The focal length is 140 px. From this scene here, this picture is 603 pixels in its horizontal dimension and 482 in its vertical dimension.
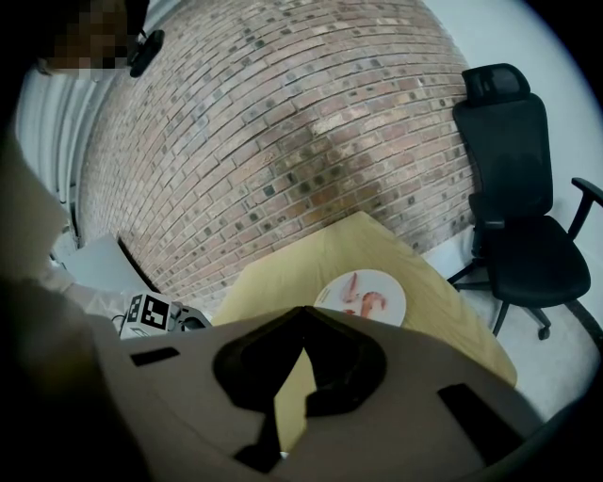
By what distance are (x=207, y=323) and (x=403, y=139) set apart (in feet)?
2.887

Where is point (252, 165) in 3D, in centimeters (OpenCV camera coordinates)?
(-20.4, -27.6, 50.5)

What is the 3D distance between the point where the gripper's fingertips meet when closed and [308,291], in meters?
0.219

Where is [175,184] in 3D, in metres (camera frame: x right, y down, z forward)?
(-0.623, -0.251, 0.527)

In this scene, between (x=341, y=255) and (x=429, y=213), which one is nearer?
(x=341, y=255)

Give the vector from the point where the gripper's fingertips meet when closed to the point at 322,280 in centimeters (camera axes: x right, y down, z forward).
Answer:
(5.1, 5.1, 21.5)

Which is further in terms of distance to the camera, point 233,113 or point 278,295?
point 233,113

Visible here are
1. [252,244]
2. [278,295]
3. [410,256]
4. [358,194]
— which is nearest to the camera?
[410,256]

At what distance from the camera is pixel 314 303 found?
27.0 cm

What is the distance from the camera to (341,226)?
52.2cm

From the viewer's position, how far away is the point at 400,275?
21.8 cm

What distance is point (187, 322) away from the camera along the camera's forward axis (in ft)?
0.778

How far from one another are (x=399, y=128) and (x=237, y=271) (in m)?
1.014

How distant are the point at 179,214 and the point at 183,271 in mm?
409

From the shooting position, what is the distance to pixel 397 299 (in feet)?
0.578

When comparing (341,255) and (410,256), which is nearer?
(410,256)

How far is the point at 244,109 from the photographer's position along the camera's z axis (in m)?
0.411

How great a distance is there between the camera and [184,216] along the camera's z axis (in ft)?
1.960

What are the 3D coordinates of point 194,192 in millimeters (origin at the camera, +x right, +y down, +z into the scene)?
(-508, -200, 548)

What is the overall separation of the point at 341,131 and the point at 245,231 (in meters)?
0.574

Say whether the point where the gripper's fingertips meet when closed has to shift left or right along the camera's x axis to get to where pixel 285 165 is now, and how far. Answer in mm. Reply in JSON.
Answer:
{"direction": "left", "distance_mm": 65}

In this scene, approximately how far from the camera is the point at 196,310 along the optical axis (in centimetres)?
26.2

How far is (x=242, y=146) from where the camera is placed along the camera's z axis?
0.474m

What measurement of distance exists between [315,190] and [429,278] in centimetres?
46.6

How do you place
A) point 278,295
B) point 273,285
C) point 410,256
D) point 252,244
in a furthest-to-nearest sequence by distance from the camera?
point 252,244 > point 273,285 > point 278,295 > point 410,256

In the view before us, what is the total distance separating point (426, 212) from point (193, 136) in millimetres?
1111

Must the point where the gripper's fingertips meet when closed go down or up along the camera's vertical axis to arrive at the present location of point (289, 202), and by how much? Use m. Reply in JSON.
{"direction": "up", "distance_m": 0.186}
